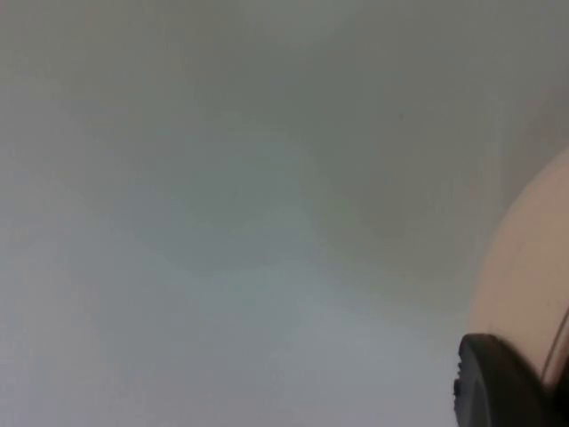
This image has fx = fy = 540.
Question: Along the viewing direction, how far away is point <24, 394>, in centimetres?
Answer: 22.2 cm from the camera.

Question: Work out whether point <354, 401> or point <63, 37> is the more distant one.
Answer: The farther one is point <354, 401>.

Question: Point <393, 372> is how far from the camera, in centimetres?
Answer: Roughly 23.3 cm from the viewpoint.

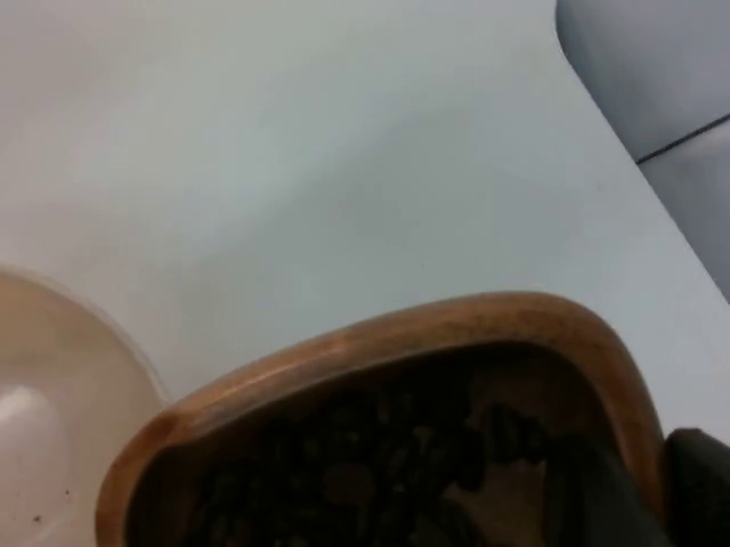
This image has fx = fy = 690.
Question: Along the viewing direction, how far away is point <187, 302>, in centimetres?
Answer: 35.2 cm from the camera.

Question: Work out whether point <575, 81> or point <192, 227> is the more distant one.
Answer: The farther one is point <575, 81>.

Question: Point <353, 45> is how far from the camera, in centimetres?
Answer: Roughly 39.4 cm from the viewpoint.

